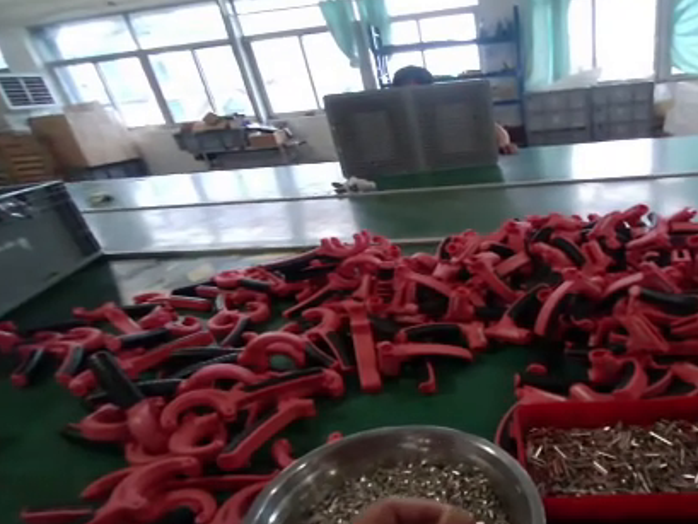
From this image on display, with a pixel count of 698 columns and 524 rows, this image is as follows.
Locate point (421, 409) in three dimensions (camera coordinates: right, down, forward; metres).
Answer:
(0.076, 0.198, 0.526)

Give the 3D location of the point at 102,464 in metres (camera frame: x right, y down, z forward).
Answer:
(-0.234, 0.264, 0.568)

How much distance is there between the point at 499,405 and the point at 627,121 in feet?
16.74

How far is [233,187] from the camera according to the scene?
7200 mm

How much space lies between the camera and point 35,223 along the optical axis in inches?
45.05

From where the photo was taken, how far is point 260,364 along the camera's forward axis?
0.60 m

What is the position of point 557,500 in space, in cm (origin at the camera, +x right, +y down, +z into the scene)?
(14.2, 21.6, 33.4)

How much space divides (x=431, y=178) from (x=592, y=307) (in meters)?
1.43

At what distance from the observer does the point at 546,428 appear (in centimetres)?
41.8

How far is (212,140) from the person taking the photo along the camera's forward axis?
288.17 inches

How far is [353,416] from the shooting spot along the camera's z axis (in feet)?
1.74

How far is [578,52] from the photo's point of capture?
493.2 centimetres

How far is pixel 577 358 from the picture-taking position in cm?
51.9

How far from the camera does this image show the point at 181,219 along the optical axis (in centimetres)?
806.8
